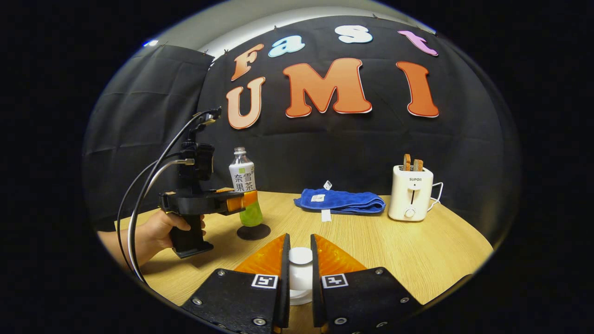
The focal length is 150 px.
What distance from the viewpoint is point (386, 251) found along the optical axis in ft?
0.748

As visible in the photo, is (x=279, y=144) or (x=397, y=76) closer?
(x=397, y=76)

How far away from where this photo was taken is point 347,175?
1.950 feet

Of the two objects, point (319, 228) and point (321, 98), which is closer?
point (319, 228)

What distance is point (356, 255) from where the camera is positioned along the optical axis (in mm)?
240

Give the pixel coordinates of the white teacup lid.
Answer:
(300,262)

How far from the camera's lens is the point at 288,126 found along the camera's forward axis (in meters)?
0.645

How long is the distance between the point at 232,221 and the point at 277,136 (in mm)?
463

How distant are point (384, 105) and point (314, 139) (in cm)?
33.6

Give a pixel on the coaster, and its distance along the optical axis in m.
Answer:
(253, 232), 0.360 m

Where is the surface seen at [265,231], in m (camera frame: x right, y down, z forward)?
(-0.090, 0.188, 0.365)

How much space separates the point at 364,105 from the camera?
48.9 cm

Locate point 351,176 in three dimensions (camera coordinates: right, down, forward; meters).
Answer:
(0.218, 0.025, 0.588)

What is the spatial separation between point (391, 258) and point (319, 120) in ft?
1.929

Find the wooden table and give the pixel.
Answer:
(417, 250)

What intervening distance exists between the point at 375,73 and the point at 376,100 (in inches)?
5.97

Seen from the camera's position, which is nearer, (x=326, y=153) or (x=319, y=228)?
(x=319, y=228)

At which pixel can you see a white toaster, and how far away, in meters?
[412,193], 0.304 meters

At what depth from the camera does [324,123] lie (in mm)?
579

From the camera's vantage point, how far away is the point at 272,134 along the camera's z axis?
685mm

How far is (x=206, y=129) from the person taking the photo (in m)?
0.872

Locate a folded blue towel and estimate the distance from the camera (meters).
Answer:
[341, 201], 0.503 meters
